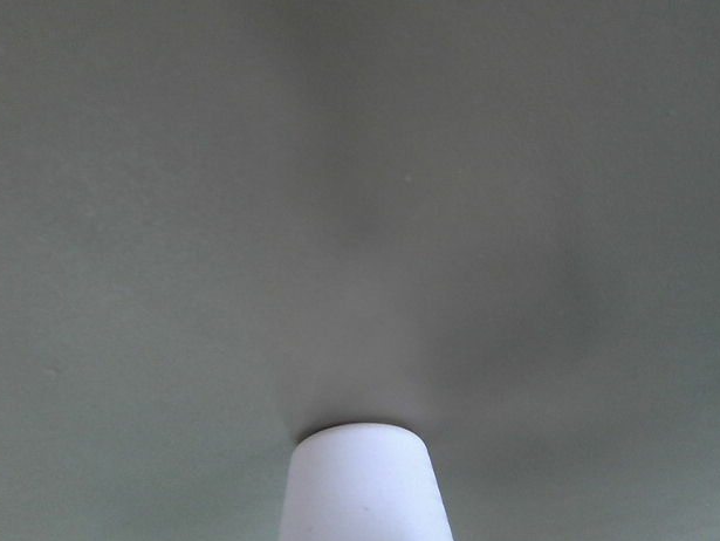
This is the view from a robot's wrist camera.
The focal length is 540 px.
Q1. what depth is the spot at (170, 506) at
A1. 27.4 cm.

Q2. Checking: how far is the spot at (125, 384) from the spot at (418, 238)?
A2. 10.8 cm.

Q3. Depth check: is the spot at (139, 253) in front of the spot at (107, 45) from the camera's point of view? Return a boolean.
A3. False

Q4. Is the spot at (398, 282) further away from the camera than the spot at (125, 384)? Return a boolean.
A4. False

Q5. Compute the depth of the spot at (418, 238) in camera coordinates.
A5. 13.0 cm.

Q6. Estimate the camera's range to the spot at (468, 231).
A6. 13.0 cm.

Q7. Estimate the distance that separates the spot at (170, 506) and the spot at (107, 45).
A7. 24.9 cm.

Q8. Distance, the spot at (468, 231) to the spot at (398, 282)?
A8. 2.4 cm.

